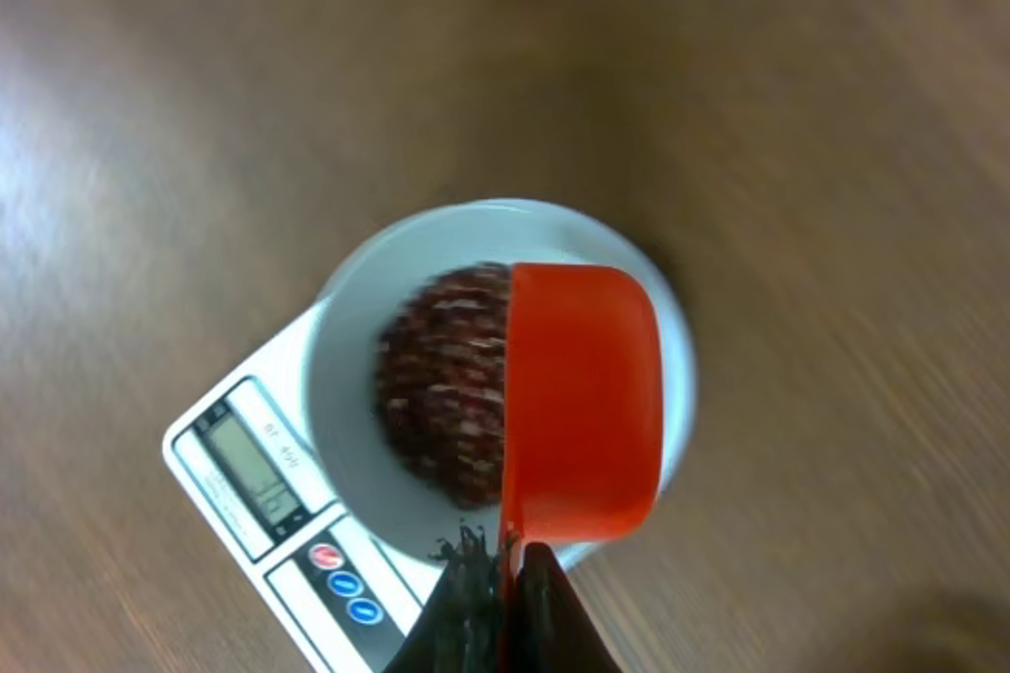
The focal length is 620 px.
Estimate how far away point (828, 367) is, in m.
0.272
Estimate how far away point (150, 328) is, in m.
0.298
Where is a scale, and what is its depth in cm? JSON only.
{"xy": [342, 585], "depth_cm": 26.9}
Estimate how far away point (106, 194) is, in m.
0.301
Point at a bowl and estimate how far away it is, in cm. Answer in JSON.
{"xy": [428, 242], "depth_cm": 21.6}
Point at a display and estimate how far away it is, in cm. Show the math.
Location: (271, 495)
Edge pixels: (217, 424), (284, 516)
Size in the image = sqrt((284 - 217)^2 + (516 - 424)^2) = 114 px
Actual size ≈ 5.0 cm
Depth = focal length * actual size / size in the image = 620 * 5.0 / 114 = 27.2 cm
